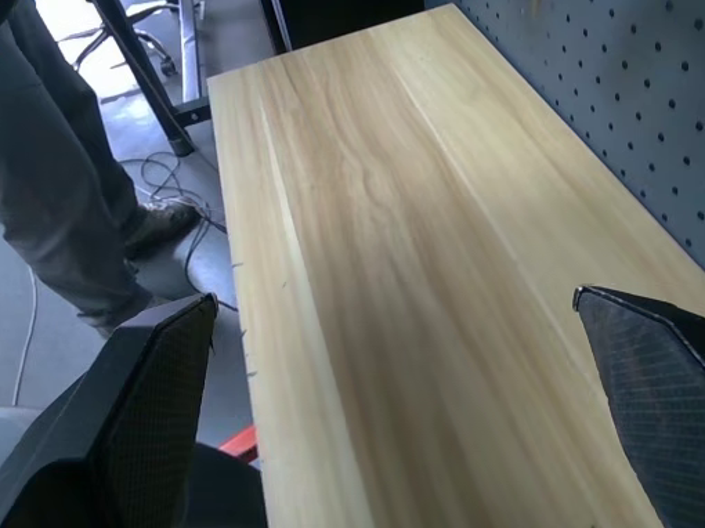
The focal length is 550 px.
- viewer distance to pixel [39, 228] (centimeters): 84.0
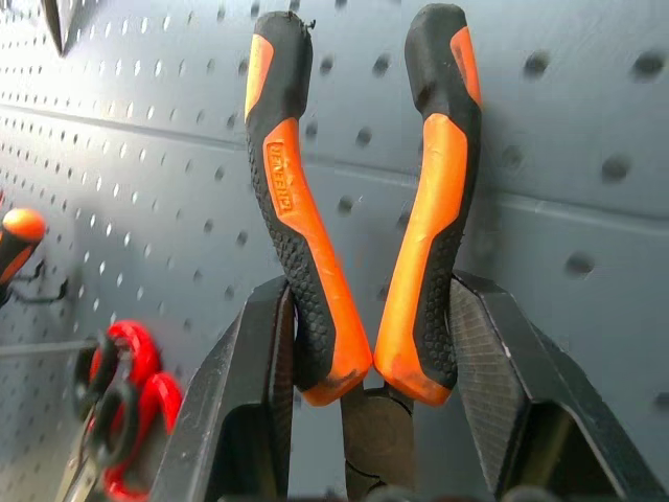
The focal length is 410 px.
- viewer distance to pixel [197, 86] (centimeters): 19.9
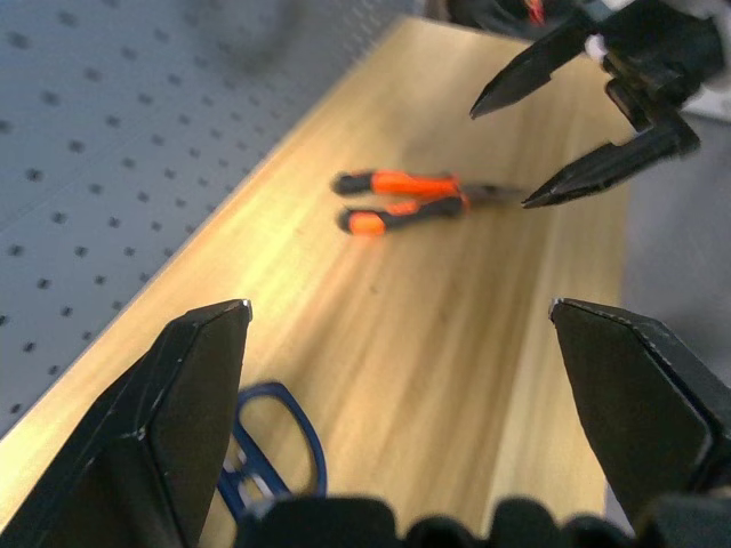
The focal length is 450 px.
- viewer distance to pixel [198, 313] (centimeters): 8.9
